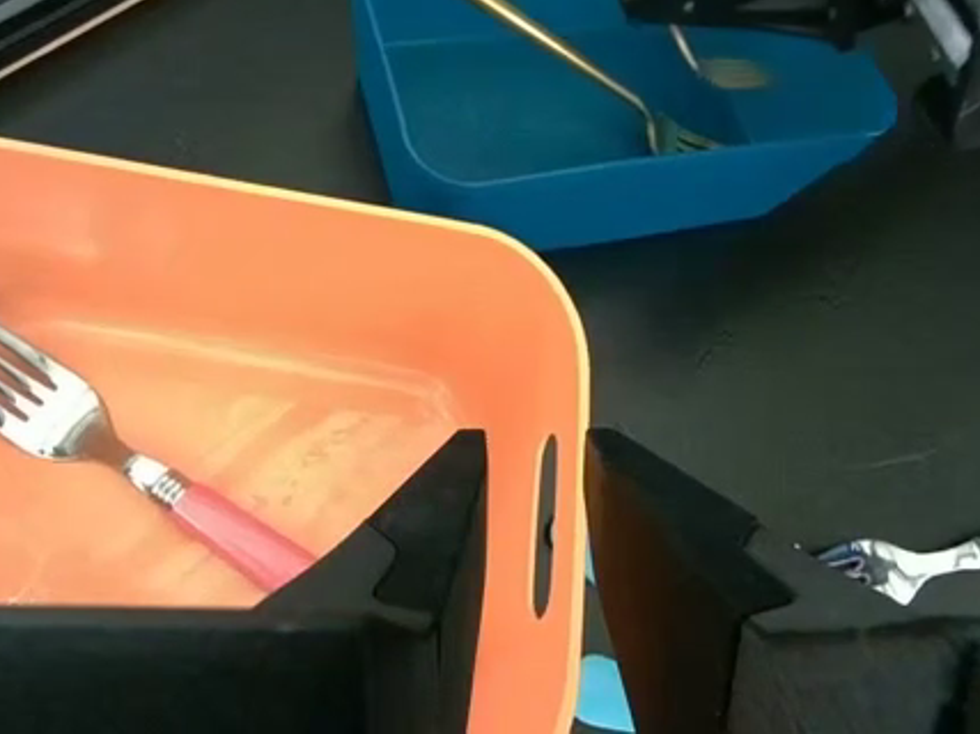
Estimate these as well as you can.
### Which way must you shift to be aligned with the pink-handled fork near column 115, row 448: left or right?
Left

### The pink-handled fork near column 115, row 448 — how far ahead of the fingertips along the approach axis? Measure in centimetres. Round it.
11 centimeters

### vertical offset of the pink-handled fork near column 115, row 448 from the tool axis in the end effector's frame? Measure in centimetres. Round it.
Down: 6 centimeters

